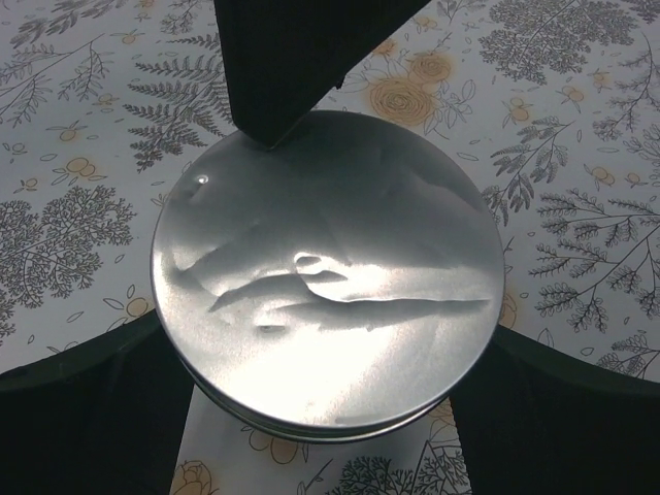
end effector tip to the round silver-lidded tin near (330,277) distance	6.1 centimetres
